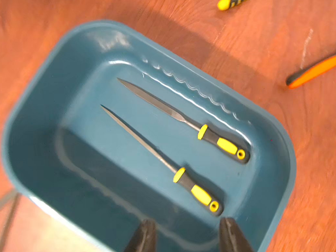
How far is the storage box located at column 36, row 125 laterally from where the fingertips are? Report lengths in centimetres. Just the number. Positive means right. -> -15.7
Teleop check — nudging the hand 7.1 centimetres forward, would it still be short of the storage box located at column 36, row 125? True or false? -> true
